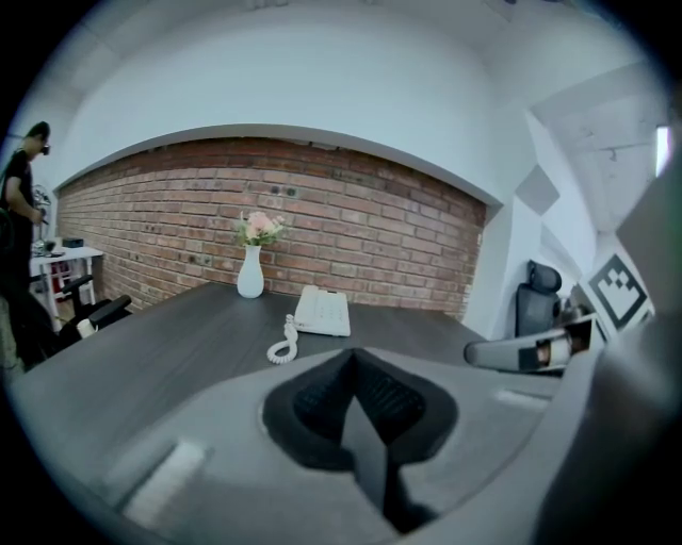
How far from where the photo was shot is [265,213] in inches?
24.01

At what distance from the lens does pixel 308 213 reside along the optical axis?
63.5 centimetres

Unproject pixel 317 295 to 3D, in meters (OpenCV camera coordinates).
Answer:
(-0.096, 0.082, 0.536)

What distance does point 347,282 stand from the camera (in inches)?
27.75

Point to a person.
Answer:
[18, 245]

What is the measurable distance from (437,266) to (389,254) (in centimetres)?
27.8

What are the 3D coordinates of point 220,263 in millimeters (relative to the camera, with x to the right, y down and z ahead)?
(-558, -35, 610)

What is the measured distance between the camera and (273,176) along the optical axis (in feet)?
1.93

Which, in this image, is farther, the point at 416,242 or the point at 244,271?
the point at 416,242

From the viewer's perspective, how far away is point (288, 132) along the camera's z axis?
48.4cm

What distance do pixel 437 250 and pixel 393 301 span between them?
0.34 m

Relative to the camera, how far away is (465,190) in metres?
0.64

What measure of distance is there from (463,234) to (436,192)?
0.906 feet

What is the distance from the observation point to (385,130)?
0.48m

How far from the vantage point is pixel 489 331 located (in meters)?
0.64

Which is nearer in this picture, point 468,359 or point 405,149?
point 468,359

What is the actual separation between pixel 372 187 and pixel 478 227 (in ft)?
2.21

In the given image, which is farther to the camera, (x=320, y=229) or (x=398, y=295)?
(x=398, y=295)

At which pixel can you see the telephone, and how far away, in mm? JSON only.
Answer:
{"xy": [324, 311], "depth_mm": 484}
